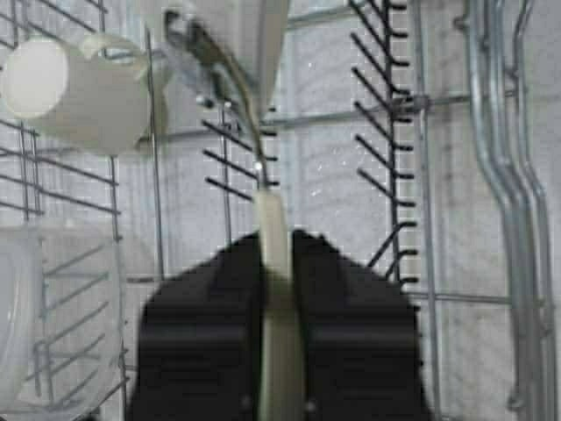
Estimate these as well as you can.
[request] What distance is the spot at pixel [447, 60] from the camera at? (Unit: inches)
[reply] Approx. 13.9in
[request] Between the spot at pixel [451, 158] and the spot at pixel [105, 196], what's closest to the camera?
[reply] The spot at pixel [451, 158]
[request] Is the separation between the spot at pixel [239, 214] and the camera under 39in?
[reply] Yep
[request] How far away from the viewer does the spot at pixel [151, 205] sit? (Unit: inches)
[reply] Approx. 18.4in
